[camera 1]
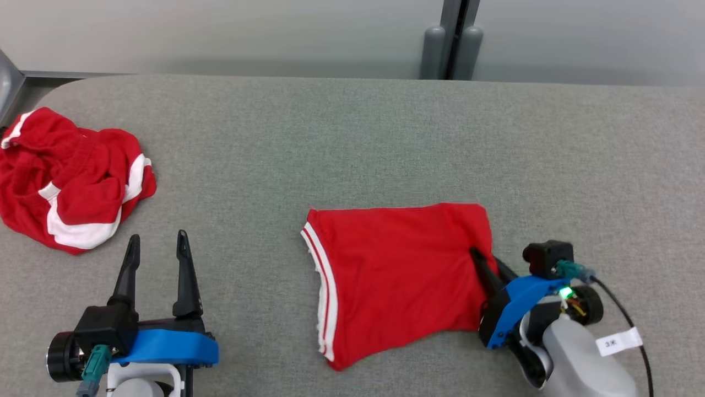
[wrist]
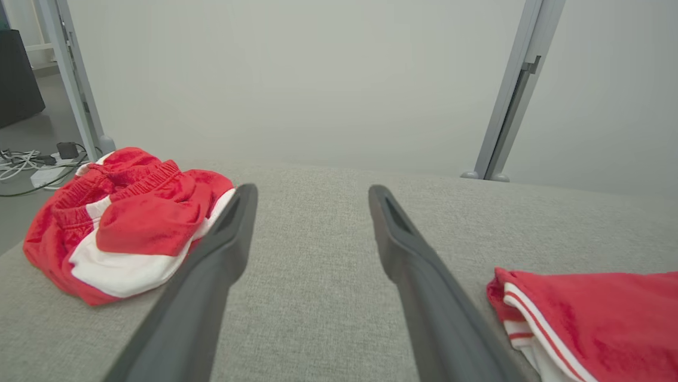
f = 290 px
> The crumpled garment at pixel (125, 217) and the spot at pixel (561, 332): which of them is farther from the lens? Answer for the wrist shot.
the crumpled garment at pixel (125, 217)
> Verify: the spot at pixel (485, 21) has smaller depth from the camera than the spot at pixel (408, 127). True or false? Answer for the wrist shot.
true
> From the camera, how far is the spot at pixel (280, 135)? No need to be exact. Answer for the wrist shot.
71 centimetres
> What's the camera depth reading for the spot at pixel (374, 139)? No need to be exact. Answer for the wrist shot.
69 centimetres
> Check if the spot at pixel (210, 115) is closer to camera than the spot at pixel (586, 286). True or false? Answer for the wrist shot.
false
